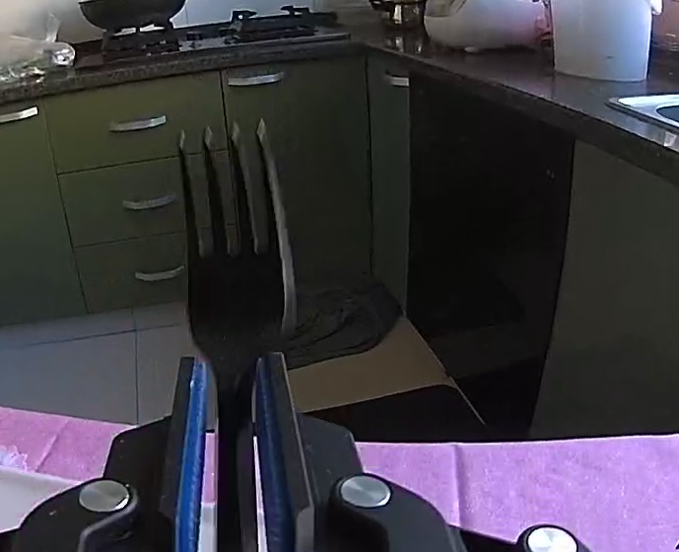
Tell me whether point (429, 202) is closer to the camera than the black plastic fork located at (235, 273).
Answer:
No
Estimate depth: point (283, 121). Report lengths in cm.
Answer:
158.2
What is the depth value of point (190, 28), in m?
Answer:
1.797
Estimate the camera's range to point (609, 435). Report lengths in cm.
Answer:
84.8
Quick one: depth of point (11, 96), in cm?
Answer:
132.5
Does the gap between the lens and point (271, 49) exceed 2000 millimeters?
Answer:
No
